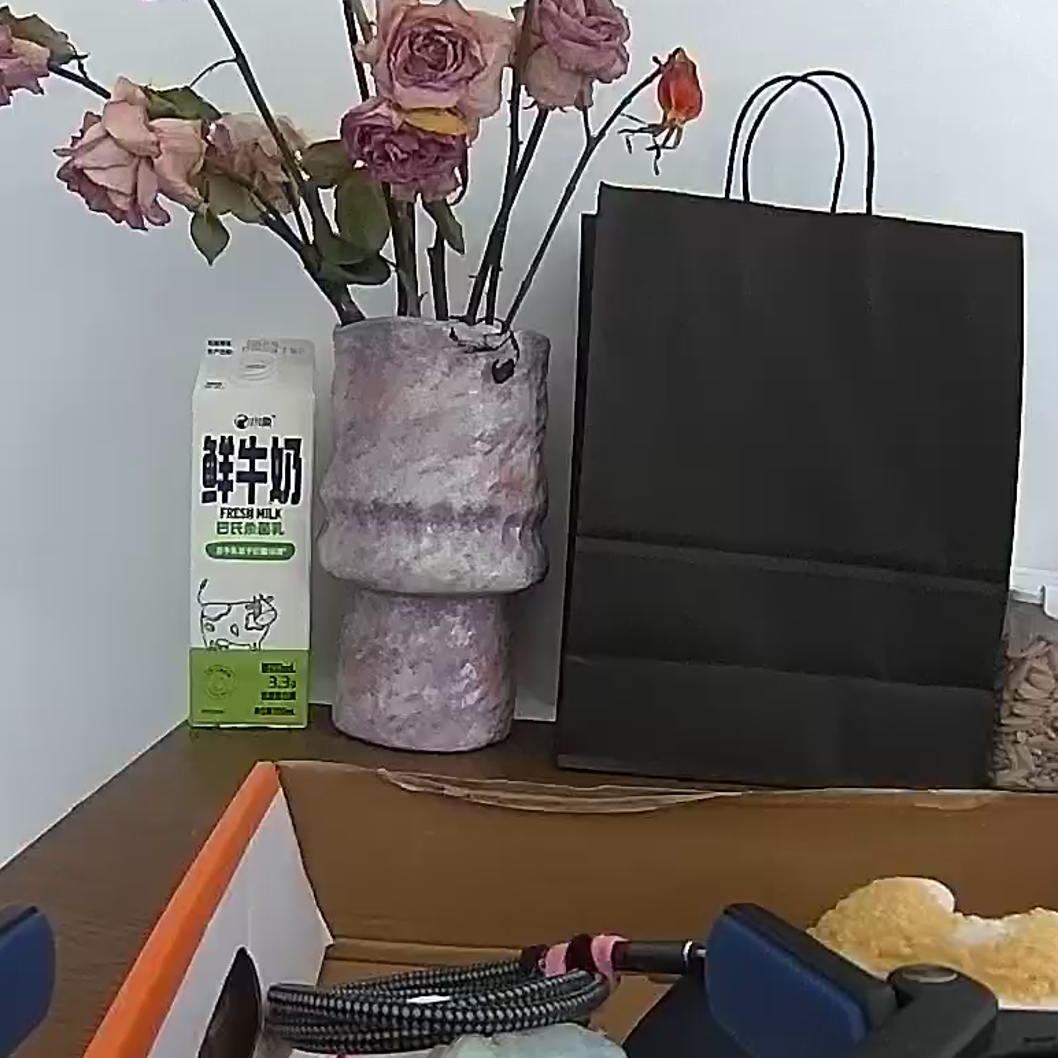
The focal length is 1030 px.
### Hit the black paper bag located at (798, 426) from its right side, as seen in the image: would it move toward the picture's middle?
yes

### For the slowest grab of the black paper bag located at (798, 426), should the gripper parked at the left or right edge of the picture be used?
left

